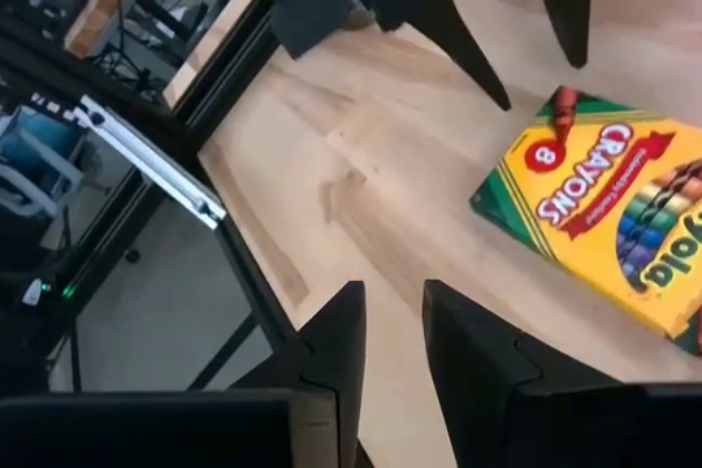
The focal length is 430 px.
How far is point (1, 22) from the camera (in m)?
0.301
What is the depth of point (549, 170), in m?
0.189
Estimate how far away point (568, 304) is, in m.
0.172
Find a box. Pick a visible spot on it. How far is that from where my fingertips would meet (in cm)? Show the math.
Where the fingertips would meet: pixel (403, 305), depth ≈ 10.9 cm
Box: pixel (629, 213), depth ≈ 16.3 cm
Forward = object depth - fingertip depth = 16.3 - 10.9 = 5.4 cm
Right of the fingertips ≈ 9.3 cm
Down from the fingertips ≈ -2.6 cm
Straight-line distance = √(forward² + right² + down²) = √(5.4² + 9.3² + (-2.6)²) = 11.1 cm
